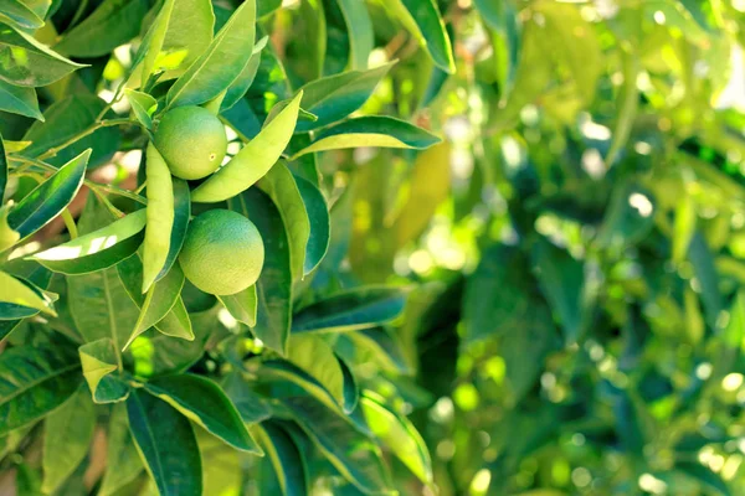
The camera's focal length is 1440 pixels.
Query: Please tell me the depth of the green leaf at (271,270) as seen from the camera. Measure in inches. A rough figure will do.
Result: 33
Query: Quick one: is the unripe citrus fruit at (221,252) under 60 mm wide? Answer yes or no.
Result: Yes.
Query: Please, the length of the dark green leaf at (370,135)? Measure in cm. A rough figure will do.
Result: 8
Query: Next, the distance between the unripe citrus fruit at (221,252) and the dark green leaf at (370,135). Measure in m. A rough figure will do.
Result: 0.13
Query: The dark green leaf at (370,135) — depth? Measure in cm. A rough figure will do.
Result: 79
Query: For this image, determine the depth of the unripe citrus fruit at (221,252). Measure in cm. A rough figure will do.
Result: 72
